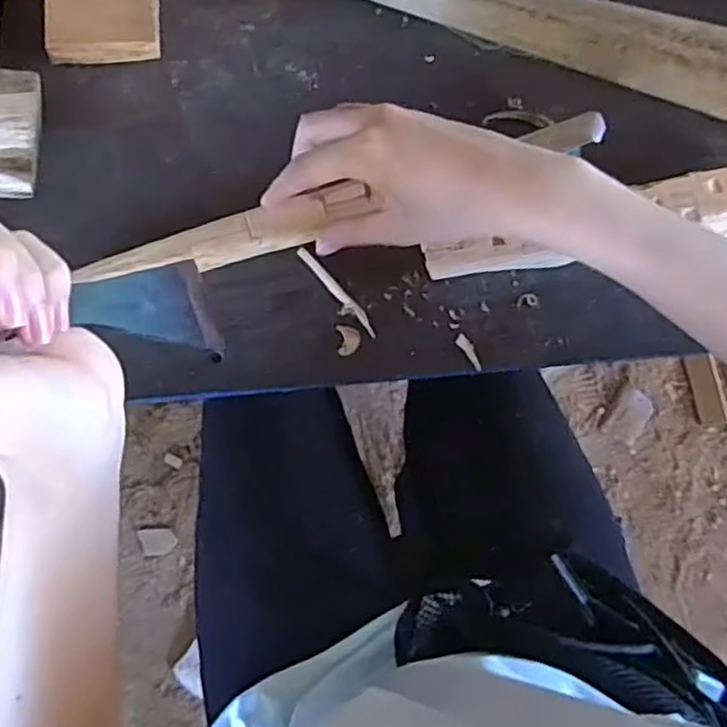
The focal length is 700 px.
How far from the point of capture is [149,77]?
0.428m

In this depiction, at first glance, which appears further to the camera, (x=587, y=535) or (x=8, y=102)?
(x=587, y=535)

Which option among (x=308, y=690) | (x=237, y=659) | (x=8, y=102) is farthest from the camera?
(x=237, y=659)

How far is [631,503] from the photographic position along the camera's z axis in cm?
114.4

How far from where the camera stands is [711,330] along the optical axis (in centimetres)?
33.5

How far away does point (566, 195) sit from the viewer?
1.032 feet

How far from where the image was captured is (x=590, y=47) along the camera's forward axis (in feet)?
1.344

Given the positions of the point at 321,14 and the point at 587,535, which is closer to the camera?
the point at 321,14

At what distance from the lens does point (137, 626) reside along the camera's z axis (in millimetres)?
1053

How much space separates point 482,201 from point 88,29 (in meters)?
0.279

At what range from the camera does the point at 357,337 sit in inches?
15.30

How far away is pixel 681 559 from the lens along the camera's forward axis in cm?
112.0

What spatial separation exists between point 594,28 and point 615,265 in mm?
180

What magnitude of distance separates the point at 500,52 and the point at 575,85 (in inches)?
2.10

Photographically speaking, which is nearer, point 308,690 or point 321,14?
point 321,14

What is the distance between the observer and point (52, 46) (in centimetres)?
40.7

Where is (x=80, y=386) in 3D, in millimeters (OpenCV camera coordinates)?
(-95, 6, 240)

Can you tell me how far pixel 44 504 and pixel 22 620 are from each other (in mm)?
64

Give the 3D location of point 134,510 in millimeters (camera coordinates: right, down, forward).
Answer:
(-338, 205, 1075)

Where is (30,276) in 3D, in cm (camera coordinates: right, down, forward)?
(-11.0, -3.0, 23.0)

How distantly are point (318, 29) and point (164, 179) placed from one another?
145 mm

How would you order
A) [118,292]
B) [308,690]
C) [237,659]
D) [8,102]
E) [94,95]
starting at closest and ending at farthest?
[118,292], [8,102], [94,95], [308,690], [237,659]

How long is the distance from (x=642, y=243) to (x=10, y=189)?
33.2cm
